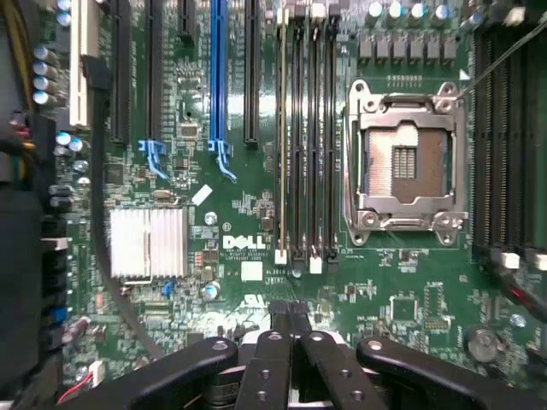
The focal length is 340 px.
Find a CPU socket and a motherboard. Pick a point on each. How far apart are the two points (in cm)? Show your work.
CPU socket: pixel (403, 138), depth ≈ 21.0 cm
Motherboard: pixel (304, 154), depth ≈ 21.1 cm
Gap across the image ≈ 6.3 cm
Depth gap = 21.1 - 21.0 = 0.1 cm
Total distance = √(gap across the image² + depth gap²) = √(6.3² + 0.1²) = 6.3 cm
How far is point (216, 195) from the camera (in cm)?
21.3
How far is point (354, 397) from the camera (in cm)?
7.7
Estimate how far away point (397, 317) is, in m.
0.214
